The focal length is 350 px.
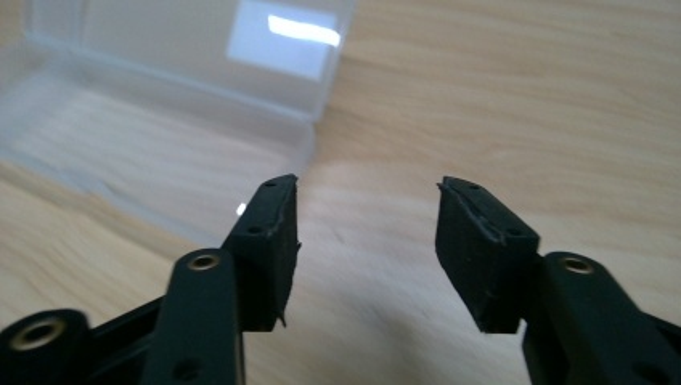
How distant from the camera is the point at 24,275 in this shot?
0.484ft

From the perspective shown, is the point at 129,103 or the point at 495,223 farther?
the point at 129,103

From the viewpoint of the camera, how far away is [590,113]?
191 millimetres

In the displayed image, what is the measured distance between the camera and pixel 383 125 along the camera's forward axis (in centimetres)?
19.1

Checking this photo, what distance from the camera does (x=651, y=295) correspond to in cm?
13.3

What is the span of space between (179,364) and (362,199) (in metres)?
0.122

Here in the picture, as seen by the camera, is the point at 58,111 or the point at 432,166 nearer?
the point at 432,166

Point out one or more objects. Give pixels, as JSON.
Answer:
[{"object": "clear box", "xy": [161, 113]}]

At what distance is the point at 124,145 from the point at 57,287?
0.080 meters

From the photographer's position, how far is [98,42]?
207 mm

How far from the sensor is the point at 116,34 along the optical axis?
204 mm

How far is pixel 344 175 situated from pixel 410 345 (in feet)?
0.269

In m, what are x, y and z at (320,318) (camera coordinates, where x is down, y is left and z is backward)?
(0.048, 0.007, -0.133)

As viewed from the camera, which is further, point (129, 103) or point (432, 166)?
point (129, 103)

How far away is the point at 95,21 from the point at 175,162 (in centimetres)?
10.7

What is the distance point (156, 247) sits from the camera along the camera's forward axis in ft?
0.501

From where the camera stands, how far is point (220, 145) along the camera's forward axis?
18.7cm

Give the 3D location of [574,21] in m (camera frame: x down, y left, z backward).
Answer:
(-0.120, -0.164, -0.243)
